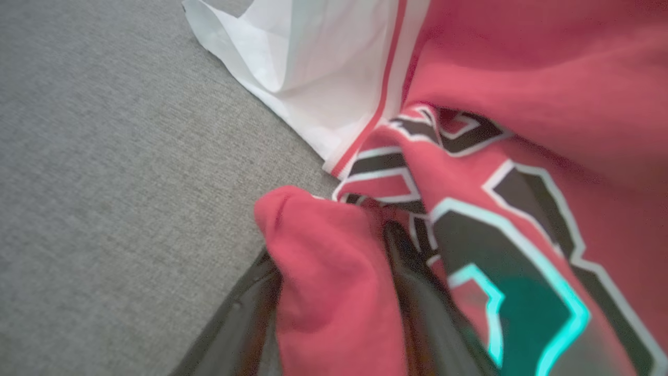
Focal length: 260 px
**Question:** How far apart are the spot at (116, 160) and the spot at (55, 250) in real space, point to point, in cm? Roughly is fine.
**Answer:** 4

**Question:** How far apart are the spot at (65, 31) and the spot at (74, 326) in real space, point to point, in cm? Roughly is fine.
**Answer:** 15

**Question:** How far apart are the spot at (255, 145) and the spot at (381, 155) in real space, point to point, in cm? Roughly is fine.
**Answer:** 6

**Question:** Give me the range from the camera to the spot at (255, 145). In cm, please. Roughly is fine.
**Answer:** 11

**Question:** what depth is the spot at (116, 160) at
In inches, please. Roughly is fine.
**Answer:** 4

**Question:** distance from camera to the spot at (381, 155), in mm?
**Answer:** 84

